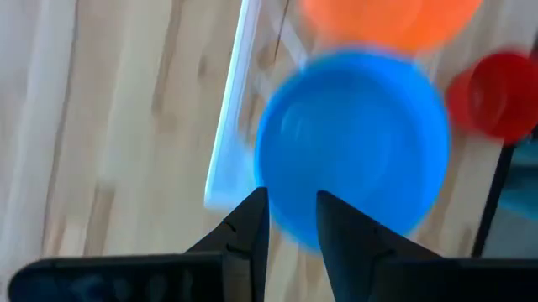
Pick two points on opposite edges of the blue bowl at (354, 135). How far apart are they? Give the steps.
True span ≈ 11.7 cm
Edges: (254, 162), (448, 130)
Span in the image = √((448 - 254)² + (162 - 130)²) = 197 px
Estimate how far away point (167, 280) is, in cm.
3.6
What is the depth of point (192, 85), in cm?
32.5
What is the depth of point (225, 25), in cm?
32.3
